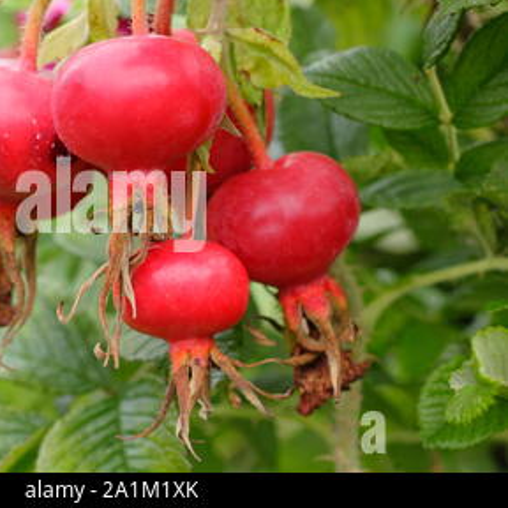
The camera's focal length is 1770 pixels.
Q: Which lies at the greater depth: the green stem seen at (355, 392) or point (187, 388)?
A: the green stem seen at (355, 392)
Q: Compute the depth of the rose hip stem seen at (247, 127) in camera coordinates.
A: 13.6in
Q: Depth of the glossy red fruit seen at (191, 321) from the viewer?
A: 12.8in
